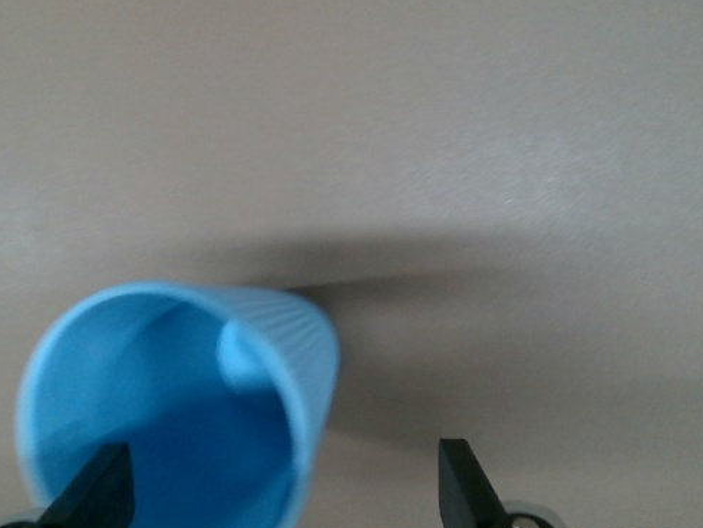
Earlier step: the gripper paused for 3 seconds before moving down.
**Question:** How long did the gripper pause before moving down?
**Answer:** It paused for 3 seconds.

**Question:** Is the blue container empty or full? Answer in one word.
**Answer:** Empty

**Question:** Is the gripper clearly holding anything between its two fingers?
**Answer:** No, nothing is clearly held between its fingers.

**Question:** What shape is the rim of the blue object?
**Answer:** Round, like a circle

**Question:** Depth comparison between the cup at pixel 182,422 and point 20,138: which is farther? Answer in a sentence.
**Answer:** Between the cup at pixel 182,422 and point 20,138, the one lying at greater depth is point 20,138.

